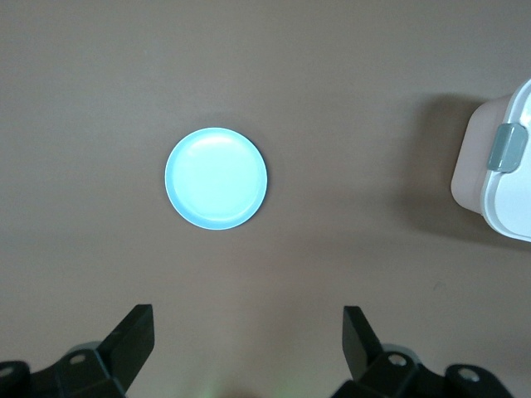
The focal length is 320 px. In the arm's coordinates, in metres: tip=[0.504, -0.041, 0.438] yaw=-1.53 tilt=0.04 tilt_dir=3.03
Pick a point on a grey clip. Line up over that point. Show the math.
Grey clip: pixel (507, 148)
Going straight down, the gripper lands at: (264, 206)
Gap right in the picture ≈ 0.333 m
Gap up in the picture ≈ 0.093 m
Picture right, in the arm's axes = (cos(yaw), sin(yaw)) = (cos(-1.53), sin(-1.53)) = (0.041, -0.999)
Picture up, in the arm's axes = (-sin(yaw), cos(yaw)) = (0.999, 0.041)
Move = gap right × picture right + gap up × picture up = 0.333 × (0.041, -0.999) + 0.093 × (0.999, 0.041) = (0.107, -0.329) m
Target = tip + move = (0.504, -0.041) + (0.107, -0.329) = (0.611, -0.370) m
Length of the move = √(0.107² + (-0.329)²) = 0.346 m
Lined up before moving (within 0.02 m)? 0.346 ≥ 0.02, so no
